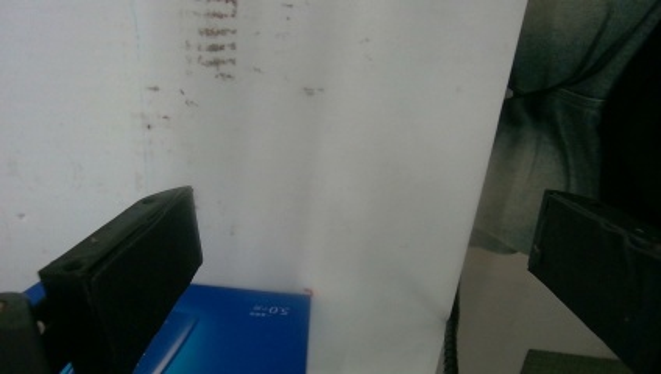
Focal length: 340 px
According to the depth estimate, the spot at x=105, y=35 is 260 mm from the camera.
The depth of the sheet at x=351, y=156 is 291 mm.
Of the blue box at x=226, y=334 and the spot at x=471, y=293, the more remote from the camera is the spot at x=471, y=293.
